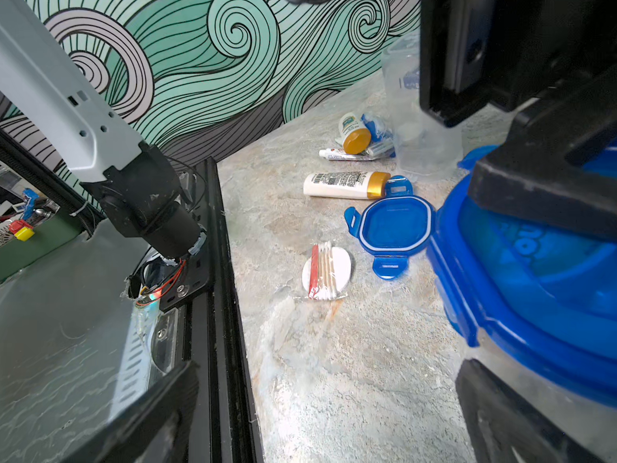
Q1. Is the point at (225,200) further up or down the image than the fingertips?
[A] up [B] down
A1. [A]

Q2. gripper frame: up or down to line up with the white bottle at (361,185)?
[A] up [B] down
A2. [B]

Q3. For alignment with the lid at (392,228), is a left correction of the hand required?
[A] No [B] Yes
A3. [A]

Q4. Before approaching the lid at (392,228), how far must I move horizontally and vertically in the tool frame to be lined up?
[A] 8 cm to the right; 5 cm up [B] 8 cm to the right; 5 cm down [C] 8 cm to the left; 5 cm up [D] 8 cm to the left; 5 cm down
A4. [B]

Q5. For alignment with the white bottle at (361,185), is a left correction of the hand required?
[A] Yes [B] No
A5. [B]

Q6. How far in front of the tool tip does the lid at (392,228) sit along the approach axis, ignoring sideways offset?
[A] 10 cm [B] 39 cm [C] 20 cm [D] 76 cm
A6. [C]

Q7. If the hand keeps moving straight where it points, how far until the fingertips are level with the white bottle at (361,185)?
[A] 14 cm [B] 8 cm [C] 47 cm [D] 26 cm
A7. [D]

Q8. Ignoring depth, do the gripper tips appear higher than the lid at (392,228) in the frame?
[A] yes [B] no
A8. [B]

